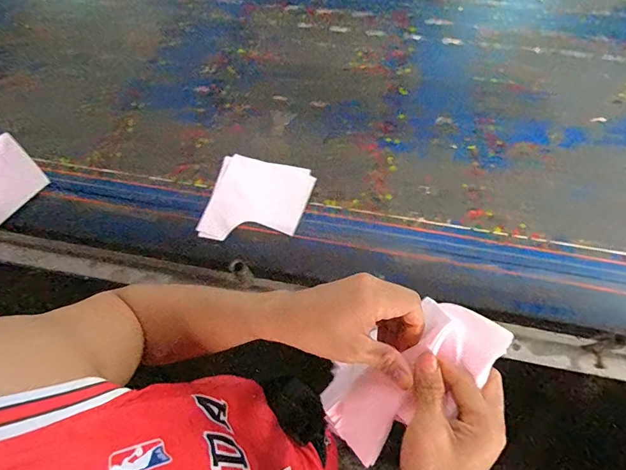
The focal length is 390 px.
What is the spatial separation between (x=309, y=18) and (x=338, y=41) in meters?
0.093

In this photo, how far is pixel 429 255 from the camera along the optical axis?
0.599 m

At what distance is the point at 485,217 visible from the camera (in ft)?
2.045

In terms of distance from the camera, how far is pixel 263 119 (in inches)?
28.54

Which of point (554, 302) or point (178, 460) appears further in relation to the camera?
point (554, 302)

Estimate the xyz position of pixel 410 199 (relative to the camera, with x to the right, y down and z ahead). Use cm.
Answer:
(16.1, -5.8, 64.0)

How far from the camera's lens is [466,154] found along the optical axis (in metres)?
0.670

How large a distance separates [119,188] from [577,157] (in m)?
0.784

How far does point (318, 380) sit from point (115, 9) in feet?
3.009

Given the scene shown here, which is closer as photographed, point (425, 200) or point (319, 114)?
point (425, 200)

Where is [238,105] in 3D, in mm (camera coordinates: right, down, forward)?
(-141, -246, 742)

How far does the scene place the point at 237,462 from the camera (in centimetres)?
32.7

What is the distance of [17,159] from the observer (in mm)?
686

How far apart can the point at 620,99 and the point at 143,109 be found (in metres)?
0.888

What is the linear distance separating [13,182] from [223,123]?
37.0cm

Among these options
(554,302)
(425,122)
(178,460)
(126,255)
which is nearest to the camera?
(178,460)

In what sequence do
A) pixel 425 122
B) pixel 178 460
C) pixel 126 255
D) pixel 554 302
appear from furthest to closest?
1. pixel 425 122
2. pixel 126 255
3. pixel 554 302
4. pixel 178 460

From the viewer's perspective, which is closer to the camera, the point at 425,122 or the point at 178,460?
the point at 178,460

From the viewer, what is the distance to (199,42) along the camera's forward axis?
836mm

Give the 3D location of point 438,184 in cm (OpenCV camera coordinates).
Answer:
(21.1, -8.5, 64.9)

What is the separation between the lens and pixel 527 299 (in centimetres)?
56.8

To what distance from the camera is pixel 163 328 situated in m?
0.396

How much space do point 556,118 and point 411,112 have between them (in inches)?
10.26
